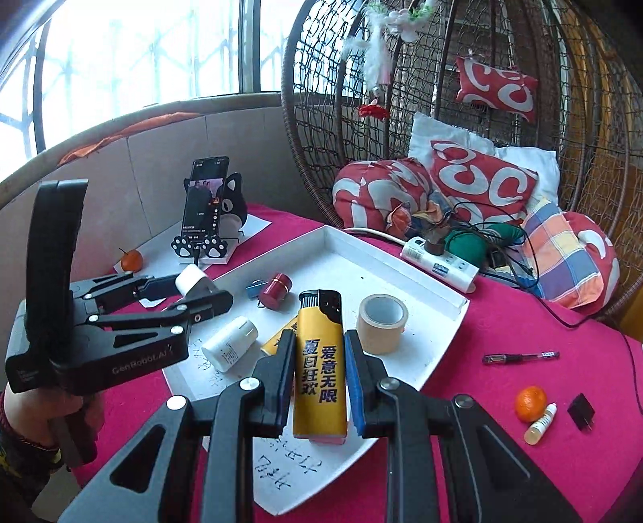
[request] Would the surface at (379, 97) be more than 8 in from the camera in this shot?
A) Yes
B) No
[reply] A) Yes
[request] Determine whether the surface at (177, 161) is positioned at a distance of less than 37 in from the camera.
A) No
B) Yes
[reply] B) Yes
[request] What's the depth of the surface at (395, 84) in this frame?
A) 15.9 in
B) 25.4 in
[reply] B) 25.4 in
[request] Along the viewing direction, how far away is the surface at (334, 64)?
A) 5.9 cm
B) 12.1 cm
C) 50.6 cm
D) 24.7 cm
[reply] C) 50.6 cm
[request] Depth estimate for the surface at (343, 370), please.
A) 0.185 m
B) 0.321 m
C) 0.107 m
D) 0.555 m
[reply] C) 0.107 m
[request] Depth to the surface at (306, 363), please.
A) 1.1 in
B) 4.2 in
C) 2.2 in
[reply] B) 4.2 in
